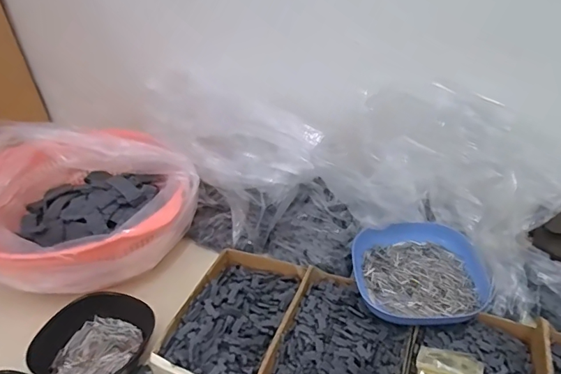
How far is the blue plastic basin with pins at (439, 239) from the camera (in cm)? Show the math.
Edge pixels: (353, 275), (488, 275)
Real size: about 15.6 cm
Size in pixels = 488 - 353 = 135 px
Focal length: about 450 px
Distance from the camera = focal length * real size / size in pixels = 450 * 15.6 / 135 = 52.0 cm
